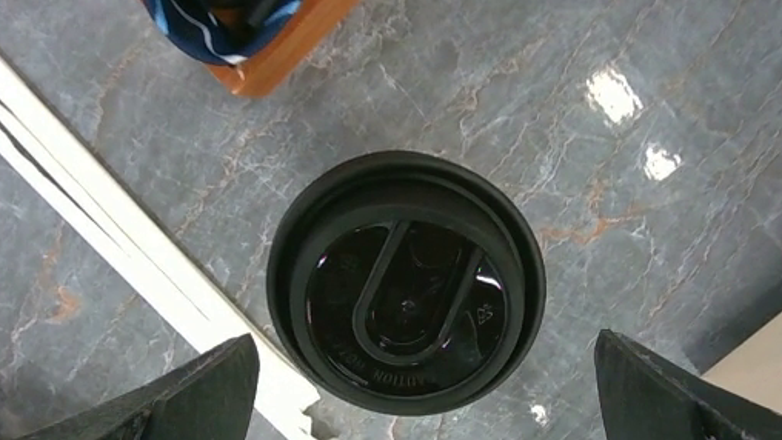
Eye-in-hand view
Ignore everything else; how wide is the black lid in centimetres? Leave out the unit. 8.7
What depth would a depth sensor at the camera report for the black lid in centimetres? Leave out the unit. 18.0
